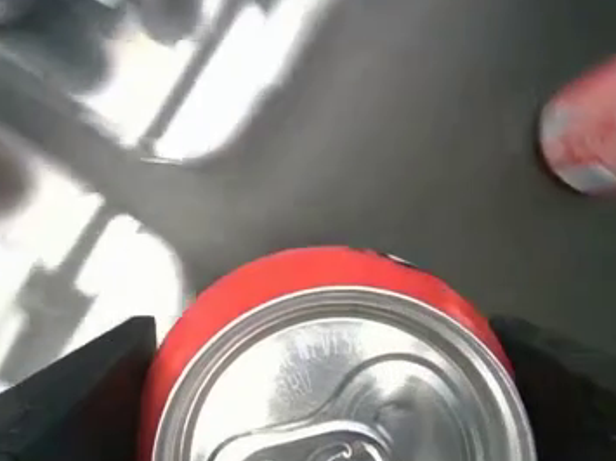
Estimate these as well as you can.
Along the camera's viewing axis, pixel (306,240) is 31.0cm out.
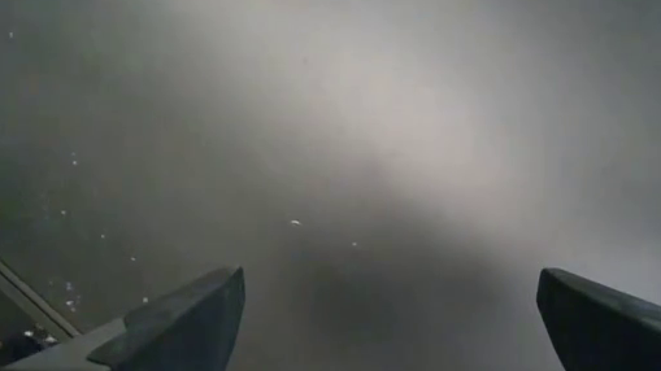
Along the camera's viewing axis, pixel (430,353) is 18.3cm out.
